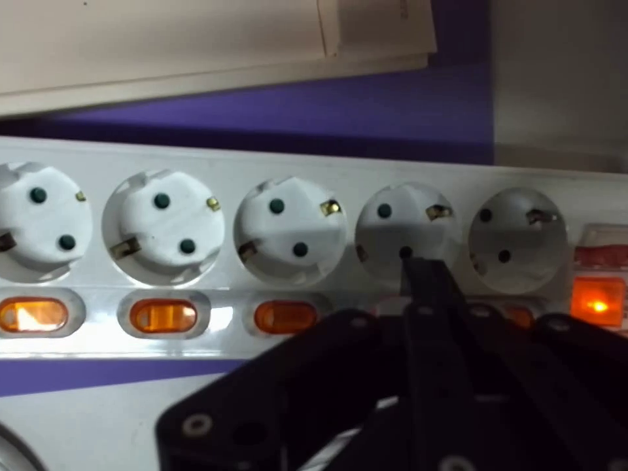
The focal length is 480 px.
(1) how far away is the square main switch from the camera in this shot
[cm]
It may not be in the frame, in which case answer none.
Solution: 18.5
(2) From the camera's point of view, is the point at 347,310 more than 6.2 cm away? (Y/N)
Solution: Y.
